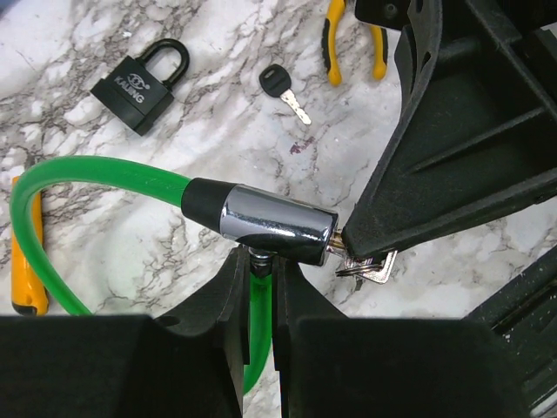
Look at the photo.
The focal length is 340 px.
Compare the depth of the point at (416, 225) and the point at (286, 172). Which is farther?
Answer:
point at (286, 172)
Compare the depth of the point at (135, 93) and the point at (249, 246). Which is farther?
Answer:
point at (135, 93)
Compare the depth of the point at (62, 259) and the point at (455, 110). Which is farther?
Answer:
point at (62, 259)
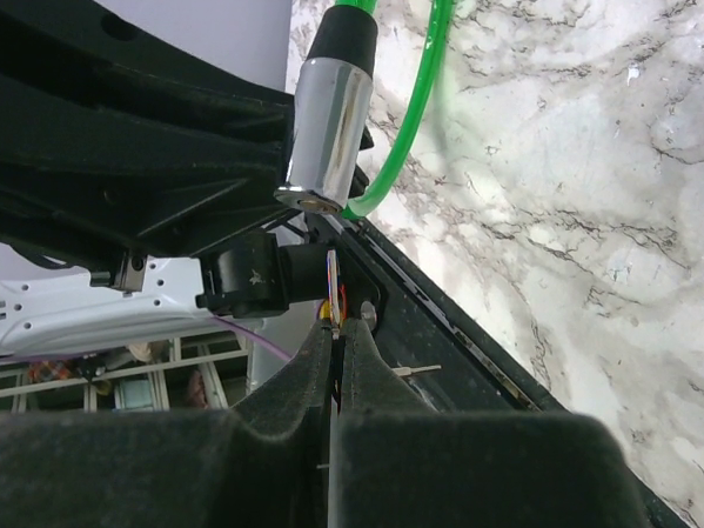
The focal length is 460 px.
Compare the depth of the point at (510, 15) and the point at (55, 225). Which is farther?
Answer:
point at (510, 15)
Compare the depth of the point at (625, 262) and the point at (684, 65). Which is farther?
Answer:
point at (625, 262)
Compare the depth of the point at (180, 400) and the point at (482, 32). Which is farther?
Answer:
point at (180, 400)
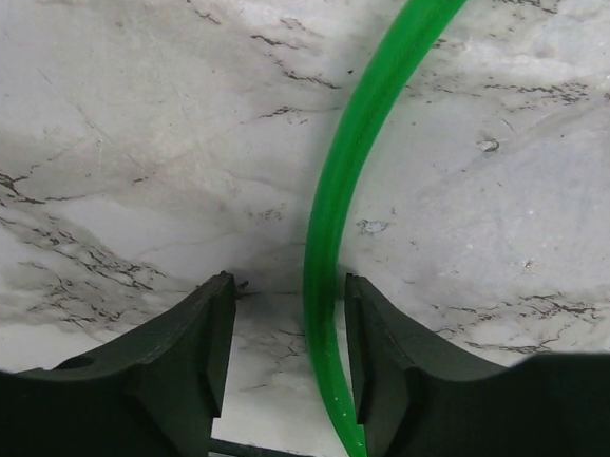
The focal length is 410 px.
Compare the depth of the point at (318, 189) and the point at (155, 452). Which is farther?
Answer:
point at (318, 189)
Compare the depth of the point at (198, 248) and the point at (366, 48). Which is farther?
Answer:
point at (198, 248)
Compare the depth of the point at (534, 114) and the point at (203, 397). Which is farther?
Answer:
point at (534, 114)
